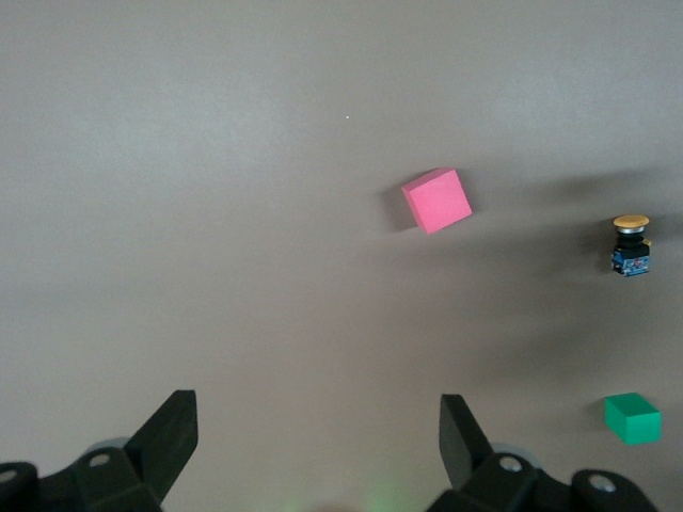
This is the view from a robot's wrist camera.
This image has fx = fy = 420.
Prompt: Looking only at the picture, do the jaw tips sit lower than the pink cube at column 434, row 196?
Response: Yes.

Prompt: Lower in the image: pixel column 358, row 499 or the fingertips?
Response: In the image, pixel column 358, row 499 appears lower than the fingertips.

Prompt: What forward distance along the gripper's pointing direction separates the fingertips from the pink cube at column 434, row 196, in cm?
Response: The pink cube at column 434, row 196 is 34.0 centimeters ahead.

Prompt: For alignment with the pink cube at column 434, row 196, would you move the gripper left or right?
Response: Right.

